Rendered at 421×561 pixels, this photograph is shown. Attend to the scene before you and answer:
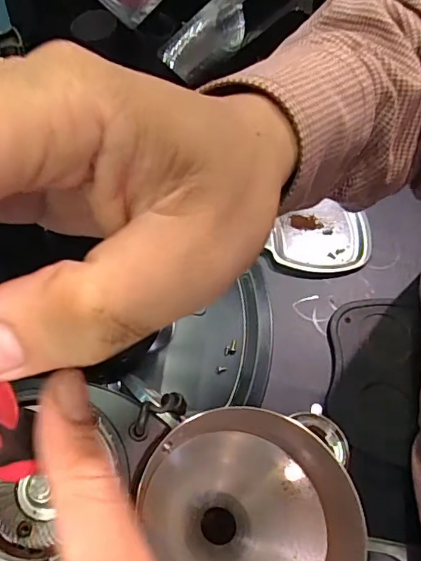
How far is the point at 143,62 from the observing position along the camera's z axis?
0.756m

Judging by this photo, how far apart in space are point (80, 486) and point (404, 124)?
0.209m

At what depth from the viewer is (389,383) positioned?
1.943 ft

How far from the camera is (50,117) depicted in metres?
0.090

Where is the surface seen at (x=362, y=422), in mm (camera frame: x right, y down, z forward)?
(168, 163, 567)

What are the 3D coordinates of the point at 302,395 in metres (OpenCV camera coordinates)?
(0.105, 0.139, 0.585)

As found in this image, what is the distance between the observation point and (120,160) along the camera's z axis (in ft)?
0.342

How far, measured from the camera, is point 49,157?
0.092 meters

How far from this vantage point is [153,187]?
0.114 metres

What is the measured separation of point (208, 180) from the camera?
117 millimetres

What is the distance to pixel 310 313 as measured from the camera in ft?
2.089

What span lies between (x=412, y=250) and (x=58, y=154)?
651 millimetres

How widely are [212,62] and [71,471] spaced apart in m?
0.607

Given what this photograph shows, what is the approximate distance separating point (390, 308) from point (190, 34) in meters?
0.422

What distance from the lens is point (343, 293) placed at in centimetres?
65.5

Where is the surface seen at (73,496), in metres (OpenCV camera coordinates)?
(-0.039, 0.061, 0.127)
